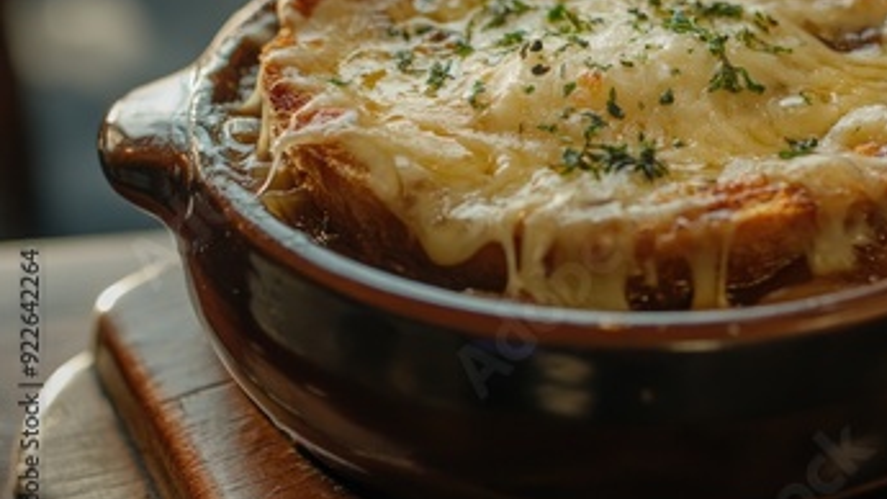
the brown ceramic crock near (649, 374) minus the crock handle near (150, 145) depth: -5.6 cm.
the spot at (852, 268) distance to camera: 32.3 cm.
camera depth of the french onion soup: 34.4 cm.
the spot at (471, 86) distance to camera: 35.2 cm.
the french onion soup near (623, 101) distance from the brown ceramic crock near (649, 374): 5.8 cm.
